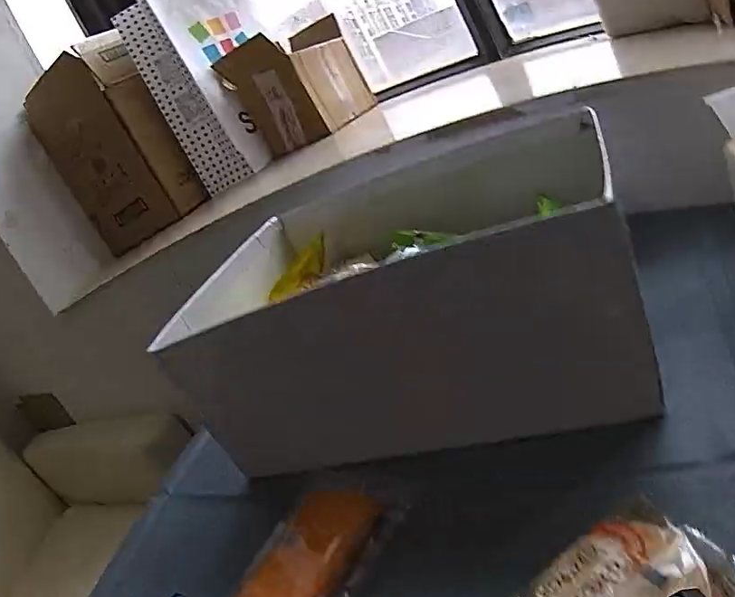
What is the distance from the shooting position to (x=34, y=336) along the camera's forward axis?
987 millimetres

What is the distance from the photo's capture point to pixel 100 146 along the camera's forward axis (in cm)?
89.4

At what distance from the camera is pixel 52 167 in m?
0.96

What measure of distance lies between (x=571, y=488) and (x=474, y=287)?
0.347ft

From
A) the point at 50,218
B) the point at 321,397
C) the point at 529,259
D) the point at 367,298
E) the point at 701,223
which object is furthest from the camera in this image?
the point at 50,218

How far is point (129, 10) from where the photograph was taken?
79.5cm

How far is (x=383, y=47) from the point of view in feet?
3.41

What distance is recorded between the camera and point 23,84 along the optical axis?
0.92m

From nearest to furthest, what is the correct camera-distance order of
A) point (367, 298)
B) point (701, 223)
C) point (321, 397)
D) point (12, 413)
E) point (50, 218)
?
point (367, 298) → point (321, 397) → point (701, 223) → point (50, 218) → point (12, 413)

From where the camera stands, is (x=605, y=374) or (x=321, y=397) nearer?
(x=605, y=374)

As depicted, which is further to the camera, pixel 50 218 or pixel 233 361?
pixel 50 218

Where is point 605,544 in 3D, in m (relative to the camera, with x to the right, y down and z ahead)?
(0.092, 0.093, 0.186)

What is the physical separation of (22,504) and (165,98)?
96.6 centimetres

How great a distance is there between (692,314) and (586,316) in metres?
0.12

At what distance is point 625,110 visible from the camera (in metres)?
0.41

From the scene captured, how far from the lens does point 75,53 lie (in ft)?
2.60

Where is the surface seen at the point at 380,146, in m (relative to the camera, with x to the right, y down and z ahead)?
(0.010, -0.148, 0.526)

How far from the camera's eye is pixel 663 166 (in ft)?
1.38

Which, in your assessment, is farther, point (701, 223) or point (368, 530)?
point (701, 223)

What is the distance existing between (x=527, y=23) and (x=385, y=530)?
94.5 centimetres

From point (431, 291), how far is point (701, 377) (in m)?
0.15

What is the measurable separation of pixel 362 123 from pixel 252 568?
69.0 centimetres

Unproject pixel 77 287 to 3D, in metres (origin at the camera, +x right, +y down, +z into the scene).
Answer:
(-0.551, -0.050, 0.965)
